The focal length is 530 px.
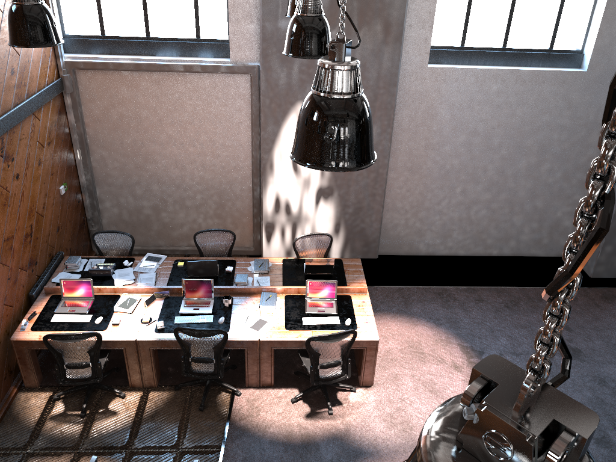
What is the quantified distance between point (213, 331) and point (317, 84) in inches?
148

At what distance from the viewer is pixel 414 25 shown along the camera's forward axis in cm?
732

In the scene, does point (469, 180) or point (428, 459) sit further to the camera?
point (469, 180)

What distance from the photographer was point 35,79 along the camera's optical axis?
21.8 feet

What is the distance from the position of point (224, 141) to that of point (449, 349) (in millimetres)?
4392

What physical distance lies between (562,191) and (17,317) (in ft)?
26.6

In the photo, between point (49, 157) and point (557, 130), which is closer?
point (49, 157)

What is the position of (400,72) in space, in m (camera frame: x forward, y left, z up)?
(7.63, -1.32, 2.27)

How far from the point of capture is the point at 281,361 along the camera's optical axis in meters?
6.77

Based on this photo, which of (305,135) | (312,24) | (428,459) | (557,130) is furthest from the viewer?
(557,130)

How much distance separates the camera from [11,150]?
6.08 m

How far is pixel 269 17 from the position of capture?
689 cm

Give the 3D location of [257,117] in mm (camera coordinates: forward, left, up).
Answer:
(7806, 735, 1668)

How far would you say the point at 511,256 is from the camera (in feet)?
30.3

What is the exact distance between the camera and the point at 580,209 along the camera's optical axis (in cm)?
47

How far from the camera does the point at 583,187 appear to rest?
341 inches

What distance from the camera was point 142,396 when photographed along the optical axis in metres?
6.20

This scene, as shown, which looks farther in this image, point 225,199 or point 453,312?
point 225,199

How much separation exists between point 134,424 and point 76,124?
437 cm

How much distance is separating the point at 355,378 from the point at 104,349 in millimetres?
3000

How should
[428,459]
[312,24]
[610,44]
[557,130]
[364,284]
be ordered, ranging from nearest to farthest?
1. [428,459]
2. [312,24]
3. [364,284]
4. [610,44]
5. [557,130]

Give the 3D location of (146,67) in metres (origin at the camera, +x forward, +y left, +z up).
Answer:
(7.39, 2.24, 2.27)

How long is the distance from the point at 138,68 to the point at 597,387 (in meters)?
7.29
